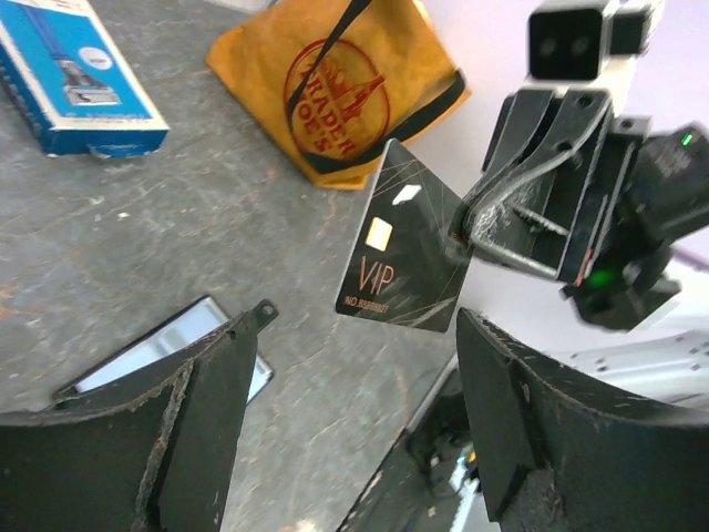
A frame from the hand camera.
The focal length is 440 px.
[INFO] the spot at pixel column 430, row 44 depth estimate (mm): 491
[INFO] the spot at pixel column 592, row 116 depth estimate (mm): 218
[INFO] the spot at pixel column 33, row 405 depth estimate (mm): 284
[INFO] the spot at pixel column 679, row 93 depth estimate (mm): 607
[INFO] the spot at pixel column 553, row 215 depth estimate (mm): 229
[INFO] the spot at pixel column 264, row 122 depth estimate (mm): 620
